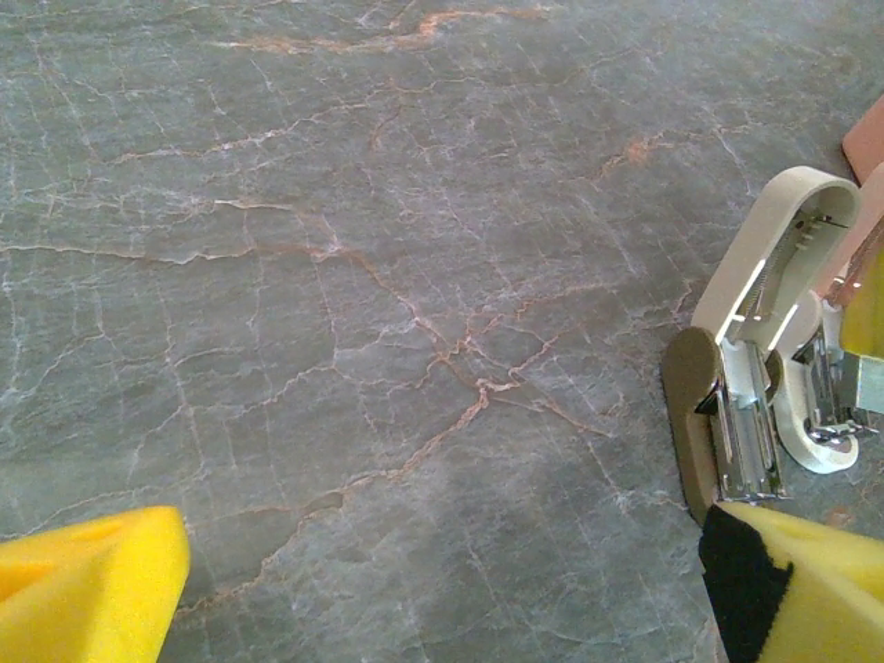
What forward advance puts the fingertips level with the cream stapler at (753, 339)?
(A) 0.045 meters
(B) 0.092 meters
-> B
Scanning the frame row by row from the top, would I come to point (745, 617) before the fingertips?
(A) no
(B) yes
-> A
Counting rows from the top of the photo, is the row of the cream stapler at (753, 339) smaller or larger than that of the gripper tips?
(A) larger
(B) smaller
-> B
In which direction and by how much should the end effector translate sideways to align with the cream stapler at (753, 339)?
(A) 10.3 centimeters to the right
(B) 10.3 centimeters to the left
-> A
